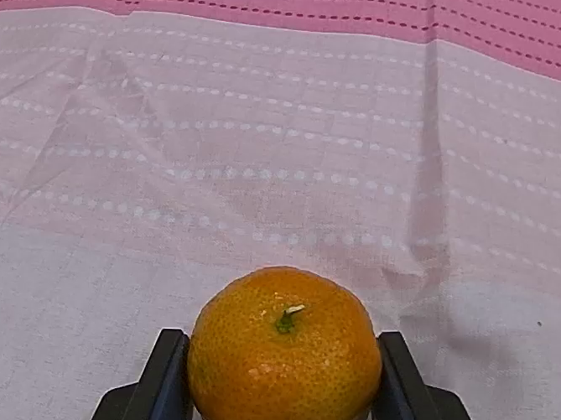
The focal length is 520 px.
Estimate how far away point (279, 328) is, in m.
0.097
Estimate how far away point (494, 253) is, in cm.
13.7
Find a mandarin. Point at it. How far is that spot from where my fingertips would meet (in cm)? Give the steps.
Where the fingertips would meet: pixel (284, 359), depth ≈ 12.9 cm
Mandarin: pixel (283, 360), depth ≈ 9.4 cm
Forward = object depth - fingertip depth = 9.4 - 12.9 = -3.5 cm
Right of the fingertips ≈ -0.1 cm
Down from the fingertips ≈ -1.0 cm
Straight-line distance = √(forward² + right² + down²) = √((-3.5)² + (-0.1)² + (-1.0)²) = 3.6 cm
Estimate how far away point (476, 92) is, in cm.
18.9
